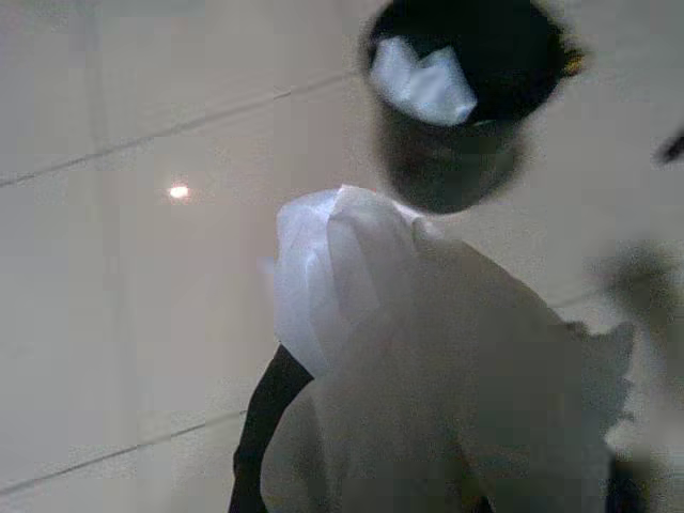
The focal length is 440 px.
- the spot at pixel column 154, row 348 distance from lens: 0.72 meters
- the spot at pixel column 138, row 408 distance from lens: 0.68 meters
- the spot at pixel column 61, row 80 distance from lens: 0.91 meters
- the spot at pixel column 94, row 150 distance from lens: 0.85 meters
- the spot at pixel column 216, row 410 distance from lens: 0.68 meters
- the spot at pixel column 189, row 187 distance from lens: 0.82 meters
